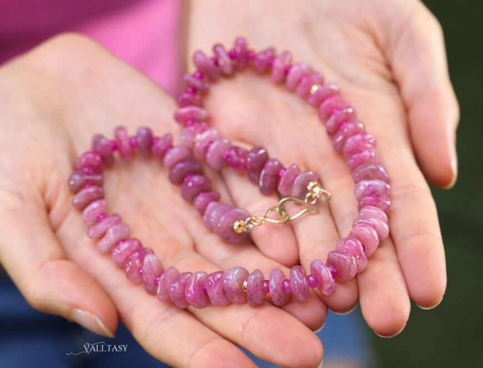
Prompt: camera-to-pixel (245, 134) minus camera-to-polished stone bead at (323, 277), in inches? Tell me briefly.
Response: About 2.5 inches further away.

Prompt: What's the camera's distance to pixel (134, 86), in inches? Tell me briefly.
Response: I'd estimate 12.3 inches.

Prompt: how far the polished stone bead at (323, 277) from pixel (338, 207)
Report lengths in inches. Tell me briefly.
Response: ~1.4 inches

